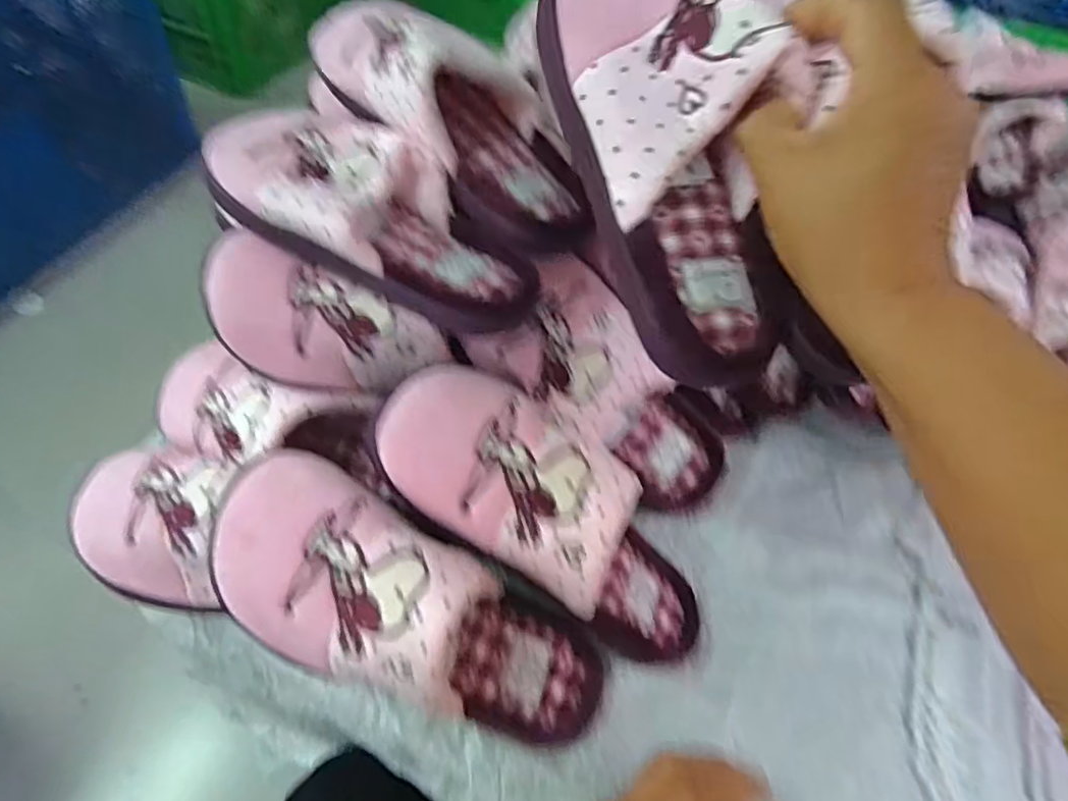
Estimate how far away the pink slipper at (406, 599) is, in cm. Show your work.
Opposite edges: (220, 504), (577, 739)
Real span across the view ≈ 23.2 cm
Span in pixels = √((577 - 220)² + (739 - 504)²) = 427 px
Focal length ≈ 620 px
Distance from the camera = focal length · real span / span in pixels = 620 · 23.2 / 427 = 33.7 cm
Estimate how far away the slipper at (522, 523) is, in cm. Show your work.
Opposite edges: (383, 403), (701, 626)
Real span across the view ≈ 22.7 cm
Span in pixels = √((701 - 383)² + (626 - 403)²) = 388 px
Distance from the camera = focal length · real span / span in pixels = 620 · 22.7 / 388 = 36.3 cm
